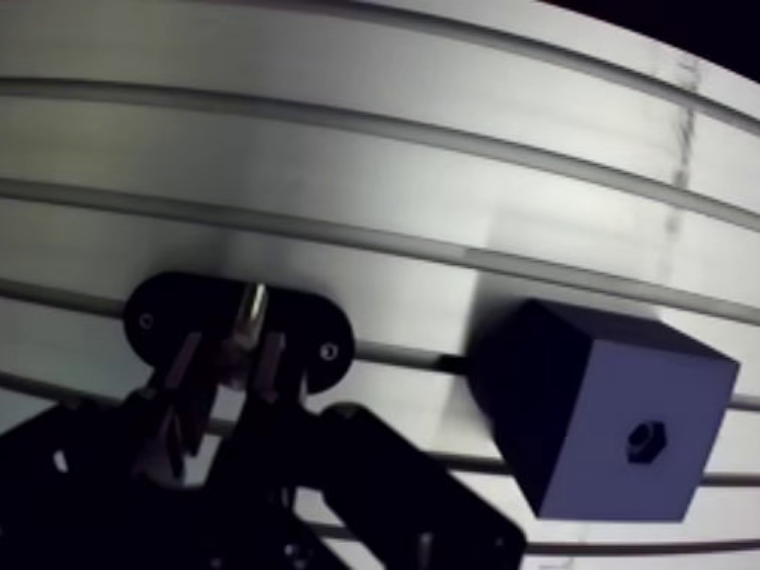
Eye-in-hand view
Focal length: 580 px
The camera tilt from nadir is 12°.
